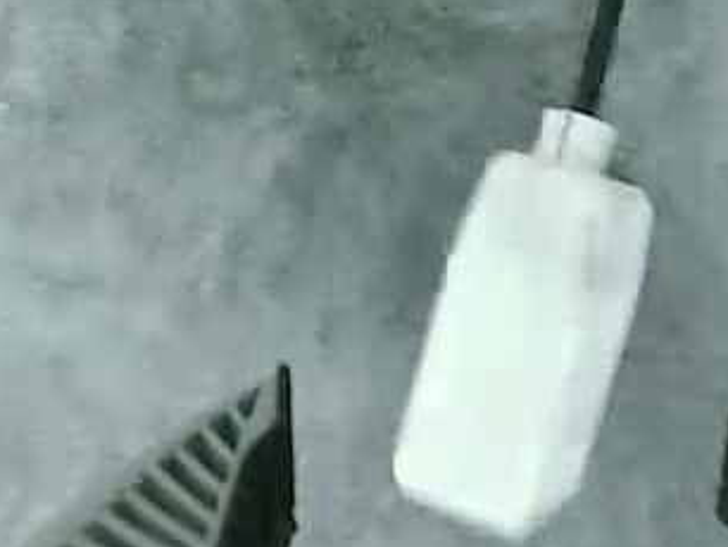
The camera depth at the surface at <296, 336> is 169mm.
The distance between the lens and the surface at <377, 93> is 153mm.
Measured from the camera, the surface at <429, 529> is 181mm away.
